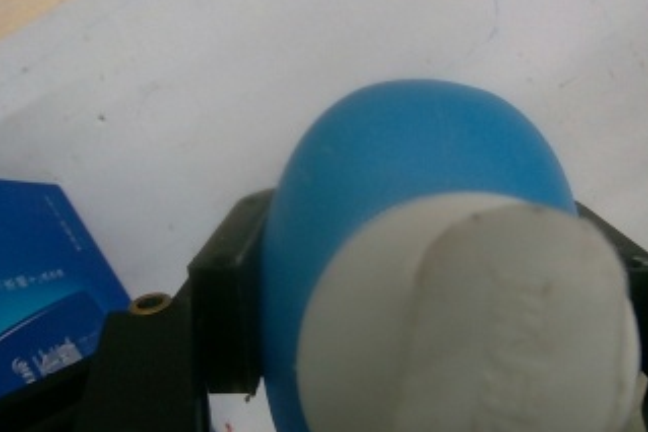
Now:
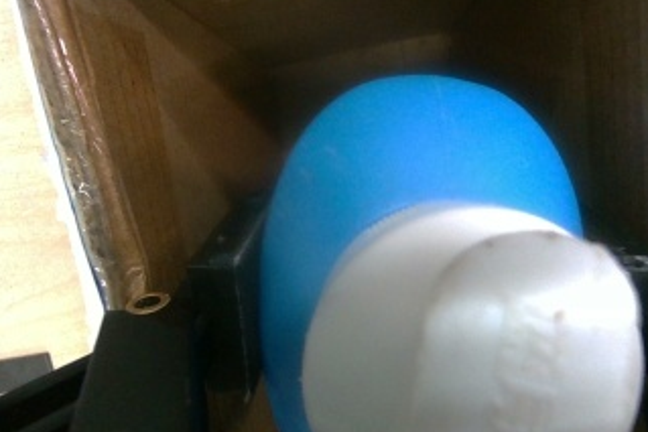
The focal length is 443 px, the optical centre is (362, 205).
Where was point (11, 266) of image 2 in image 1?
out of view
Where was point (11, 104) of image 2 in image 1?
out of view
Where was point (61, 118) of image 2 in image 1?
out of view
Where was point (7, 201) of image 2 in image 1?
out of view
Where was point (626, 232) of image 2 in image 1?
on the gripper
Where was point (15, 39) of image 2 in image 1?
out of view
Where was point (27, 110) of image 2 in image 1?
out of view
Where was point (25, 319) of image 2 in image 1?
out of view
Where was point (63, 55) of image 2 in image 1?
out of view
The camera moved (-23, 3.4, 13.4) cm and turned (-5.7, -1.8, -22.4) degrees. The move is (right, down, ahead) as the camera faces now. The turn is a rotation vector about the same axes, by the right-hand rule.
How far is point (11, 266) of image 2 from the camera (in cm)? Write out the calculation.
Same point in image 1: out of view, so can't triangulate
Depth by eye: about 26.1 cm
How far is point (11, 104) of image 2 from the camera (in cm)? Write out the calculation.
Same point in image 1: out of view, so can't triangulate
Depth by eye: about 24.6 cm
